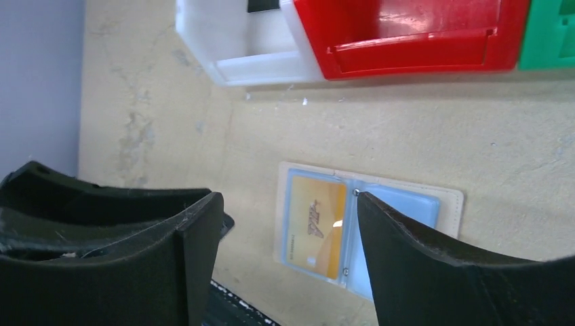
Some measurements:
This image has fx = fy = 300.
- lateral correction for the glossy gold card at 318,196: right
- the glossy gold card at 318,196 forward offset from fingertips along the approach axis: 6.7 cm
